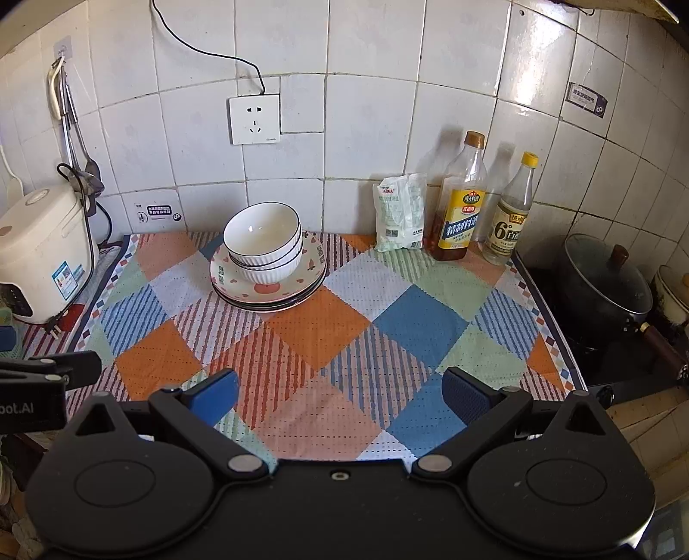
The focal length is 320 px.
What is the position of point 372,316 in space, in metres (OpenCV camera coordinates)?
(0.055, 0.027, 0.510)

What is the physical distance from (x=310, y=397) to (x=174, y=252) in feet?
1.404

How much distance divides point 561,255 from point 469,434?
65.9 centimetres

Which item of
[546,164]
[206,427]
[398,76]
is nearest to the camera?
[206,427]

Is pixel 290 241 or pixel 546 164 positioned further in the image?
pixel 546 164

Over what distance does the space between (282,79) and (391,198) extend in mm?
289

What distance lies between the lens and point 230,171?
55.0cm

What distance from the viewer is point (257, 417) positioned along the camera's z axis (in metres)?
0.385

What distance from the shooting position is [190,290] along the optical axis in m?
0.534

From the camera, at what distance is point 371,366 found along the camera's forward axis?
446 mm

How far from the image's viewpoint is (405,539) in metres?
0.039

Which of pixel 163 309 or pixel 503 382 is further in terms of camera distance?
pixel 163 309

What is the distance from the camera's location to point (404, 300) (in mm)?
538

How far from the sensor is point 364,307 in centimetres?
52.3

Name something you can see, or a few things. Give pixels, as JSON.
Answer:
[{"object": "dark lidded pot", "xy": [603, 289]}]

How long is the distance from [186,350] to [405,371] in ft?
1.078

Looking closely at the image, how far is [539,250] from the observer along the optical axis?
2.239 feet

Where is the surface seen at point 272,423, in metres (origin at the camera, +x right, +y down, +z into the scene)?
(-0.083, 0.157, 0.381)
